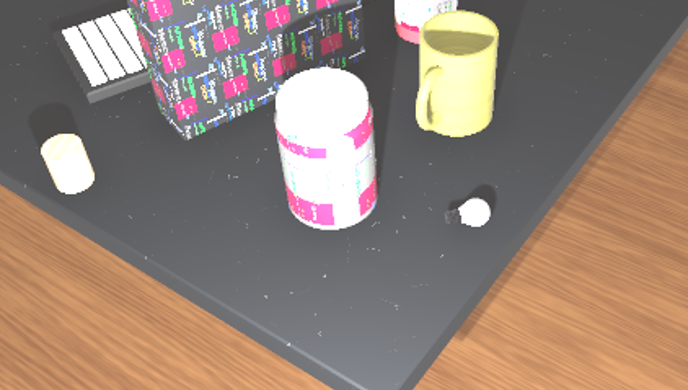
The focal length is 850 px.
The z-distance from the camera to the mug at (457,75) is 76.8 cm.
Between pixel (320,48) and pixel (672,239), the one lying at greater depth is pixel (672,239).
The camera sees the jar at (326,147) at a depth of 67.1 cm.
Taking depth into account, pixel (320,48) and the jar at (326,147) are 23.0 cm apart.
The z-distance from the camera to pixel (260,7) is 79.8 cm.
